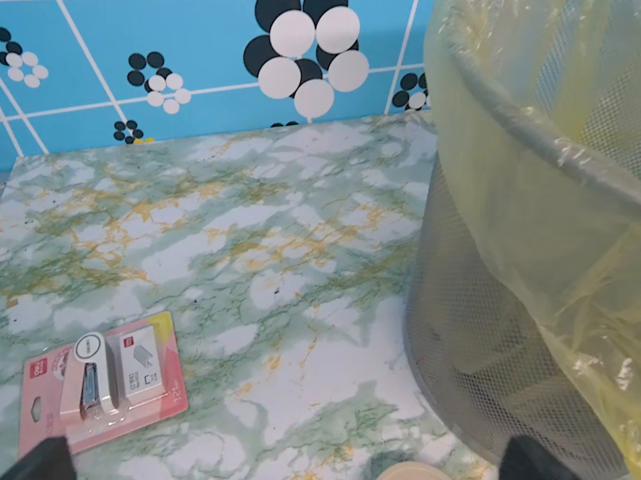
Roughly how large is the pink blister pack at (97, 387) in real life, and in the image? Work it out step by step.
True span ≈ 13.8 cm
Edge pixels: (20, 410), (180, 364)
Apparent span = sqrt((180 - 20)^2 + (410 - 364)^2) = 166 px
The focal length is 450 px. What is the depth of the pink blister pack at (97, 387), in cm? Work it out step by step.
Depth = focal length * true span / apparent span = 450 * 13.8 / 166 = 37.4 cm
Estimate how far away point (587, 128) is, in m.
0.36
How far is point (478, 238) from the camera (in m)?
0.23
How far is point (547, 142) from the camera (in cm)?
17.2
